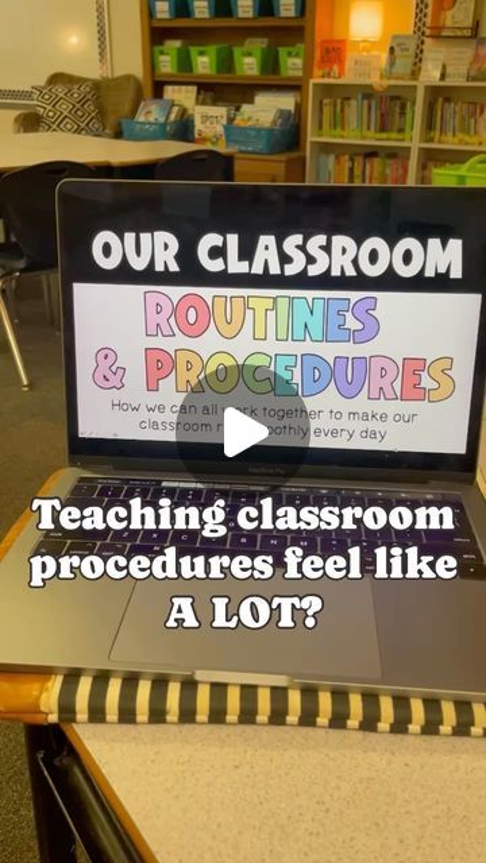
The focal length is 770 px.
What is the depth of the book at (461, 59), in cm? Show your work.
Edges: (464, 41), (456, 82)
Physical size ≈ 21.9 cm
Size in the image = √((464 - 456)² + (82 - 41)²) = 42 px
Depth = focal length · physical size / size in the image = 770 · 21.9 / 42 = 401.5 cm
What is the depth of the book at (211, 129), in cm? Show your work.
Edges: (210, 105), (210, 147)
Physical size ≈ 26.0 cm
Size in the image = 147 - 105 = 42 px
Depth = focal length · physical size / size in the image = 770 · 26.0 / 42 = 476.7 cm
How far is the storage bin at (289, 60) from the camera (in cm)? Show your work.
Edges: (290, 45), (290, 77)
Physical size ≈ 19.0 cm
Size in the image = 77 - 45 = 32 px
Depth = focal length · physical size / size in the image = 770 · 19.0 / 32 = 457.2 cm
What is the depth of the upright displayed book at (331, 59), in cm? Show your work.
Edges: (331, 39), (331, 78)
Physical size ≈ 23.1 cm
Size in the image = 78 - 39 = 39 px
Depth = focal length · physical size / size in the image = 770 · 23.1 / 39 = 456.1 cm
